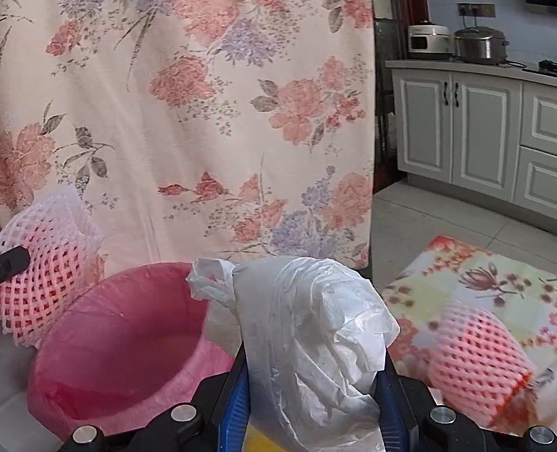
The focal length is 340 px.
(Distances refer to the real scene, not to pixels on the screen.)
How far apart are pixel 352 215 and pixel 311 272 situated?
0.591 metres

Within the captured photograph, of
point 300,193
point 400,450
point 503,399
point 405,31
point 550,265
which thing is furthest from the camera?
point 405,31

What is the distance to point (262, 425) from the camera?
101mm

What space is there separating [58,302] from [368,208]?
605 millimetres

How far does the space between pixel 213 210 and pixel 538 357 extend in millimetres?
455

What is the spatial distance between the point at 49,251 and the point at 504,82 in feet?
5.555

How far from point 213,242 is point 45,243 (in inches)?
12.23

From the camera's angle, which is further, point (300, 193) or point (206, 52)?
point (300, 193)

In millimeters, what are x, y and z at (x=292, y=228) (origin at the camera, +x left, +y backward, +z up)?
(-24, -589, -4)

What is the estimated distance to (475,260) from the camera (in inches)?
15.47

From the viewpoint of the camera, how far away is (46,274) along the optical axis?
20.0cm

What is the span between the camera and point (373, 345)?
0.297 ft

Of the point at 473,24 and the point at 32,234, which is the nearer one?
the point at 32,234

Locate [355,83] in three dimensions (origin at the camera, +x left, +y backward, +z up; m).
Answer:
(-0.136, -0.574, 0.267)

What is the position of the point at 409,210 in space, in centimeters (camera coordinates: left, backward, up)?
(-70.9, -174.1, 9.8)

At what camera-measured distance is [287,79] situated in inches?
19.71

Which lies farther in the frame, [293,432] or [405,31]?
[405,31]

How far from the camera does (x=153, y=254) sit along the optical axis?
0.461 metres

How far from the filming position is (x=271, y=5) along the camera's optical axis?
0.443 meters

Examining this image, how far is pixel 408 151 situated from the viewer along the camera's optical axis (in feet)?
6.099

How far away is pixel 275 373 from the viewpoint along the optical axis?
0.093 meters

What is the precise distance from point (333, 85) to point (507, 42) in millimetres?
1595

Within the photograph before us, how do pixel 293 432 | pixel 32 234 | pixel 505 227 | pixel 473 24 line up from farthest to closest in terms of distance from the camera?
pixel 473 24 > pixel 505 227 > pixel 32 234 > pixel 293 432
